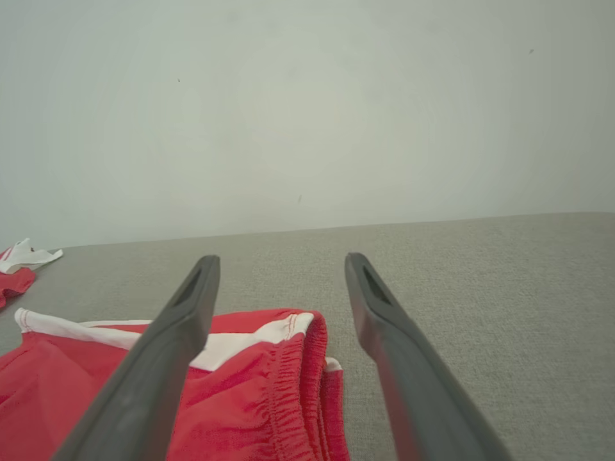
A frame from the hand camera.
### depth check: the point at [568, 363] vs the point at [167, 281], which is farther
I think the point at [167, 281].

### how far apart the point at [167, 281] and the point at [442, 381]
I'd say 14.6 inches.

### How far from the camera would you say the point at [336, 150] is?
Close to 23.1 inches.

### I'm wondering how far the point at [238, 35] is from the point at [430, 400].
Close to 24.1 inches.

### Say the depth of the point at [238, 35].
Depth: 21.1 inches.

